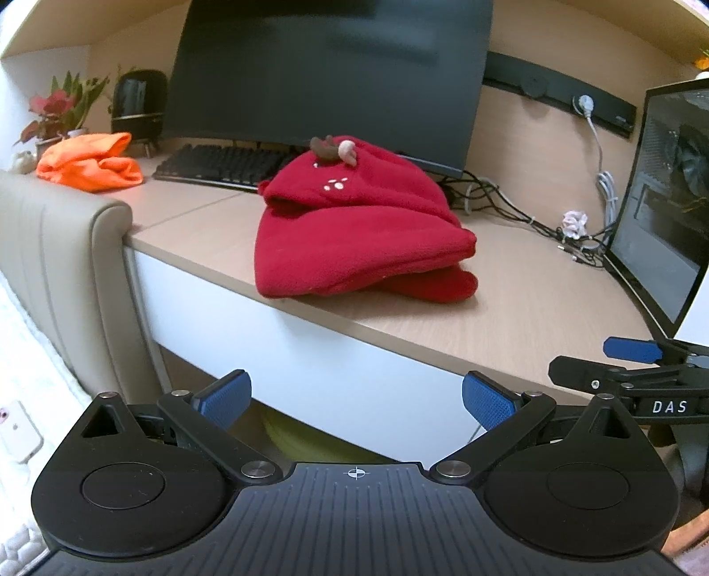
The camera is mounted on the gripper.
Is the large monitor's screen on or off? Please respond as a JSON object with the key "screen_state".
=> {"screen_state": "off"}
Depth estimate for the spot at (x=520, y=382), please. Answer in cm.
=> The spot at (x=520, y=382) appears at a camera distance of 24.5 cm.
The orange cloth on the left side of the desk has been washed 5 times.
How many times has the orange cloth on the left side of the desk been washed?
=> 5 times
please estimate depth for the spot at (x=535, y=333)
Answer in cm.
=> The estimated depth of the spot at (x=535, y=333) from the camera is 30.8 cm.
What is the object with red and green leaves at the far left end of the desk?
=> It is a potted plant.
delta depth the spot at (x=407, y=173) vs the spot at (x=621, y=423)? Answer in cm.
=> Depth-wise, the spot at (x=407, y=173) exceeds the spot at (x=621, y=423) by 33.1 cm.
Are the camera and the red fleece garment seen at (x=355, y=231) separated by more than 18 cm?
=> Yep.
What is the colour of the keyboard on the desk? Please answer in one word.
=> Black
